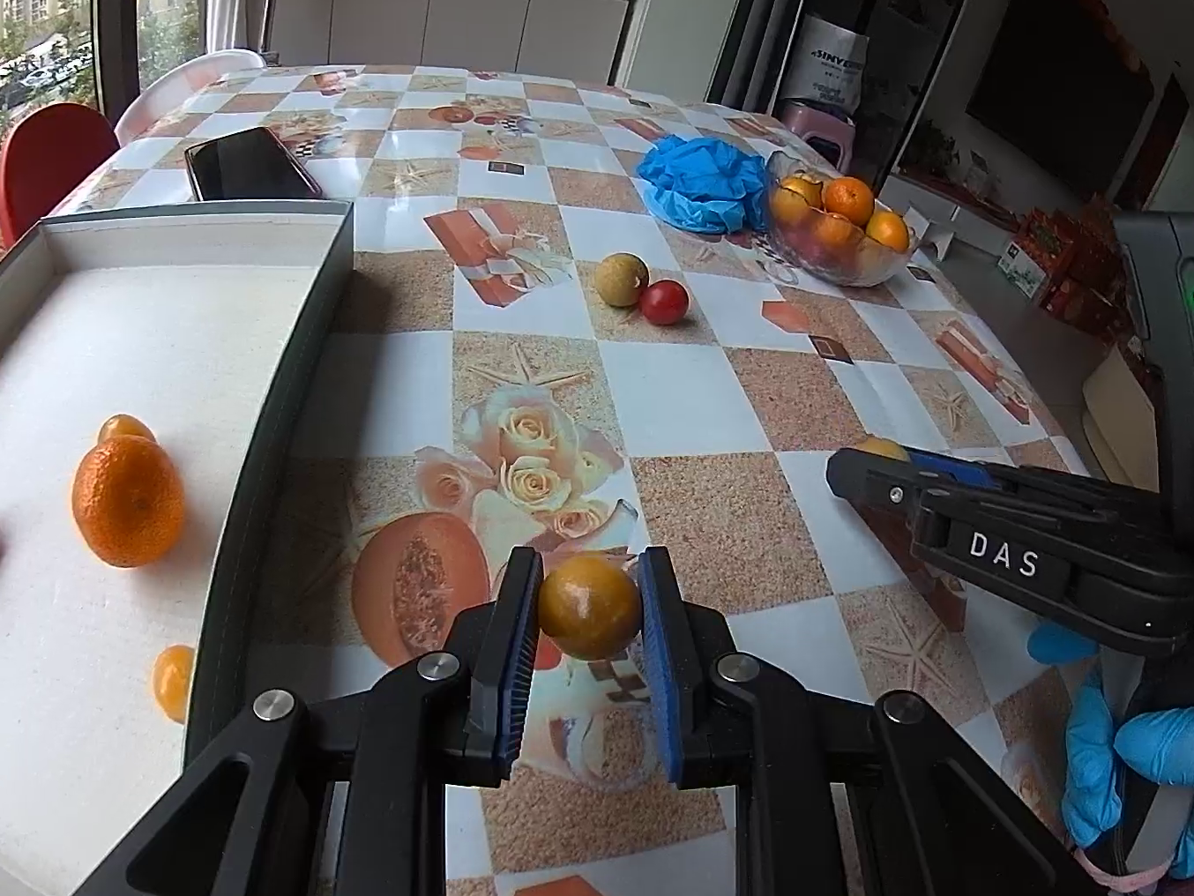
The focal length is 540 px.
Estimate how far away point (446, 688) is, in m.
0.074
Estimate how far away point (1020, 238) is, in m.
2.252
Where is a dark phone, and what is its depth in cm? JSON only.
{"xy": [251, 164], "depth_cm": 28.1}
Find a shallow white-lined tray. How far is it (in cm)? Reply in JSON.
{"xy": [268, 404], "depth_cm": 13.5}
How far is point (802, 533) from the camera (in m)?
0.191
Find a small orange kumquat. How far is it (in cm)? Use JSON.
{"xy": [589, 607], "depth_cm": 10.5}
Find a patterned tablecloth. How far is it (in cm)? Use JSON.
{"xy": [796, 396], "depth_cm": 24.6}
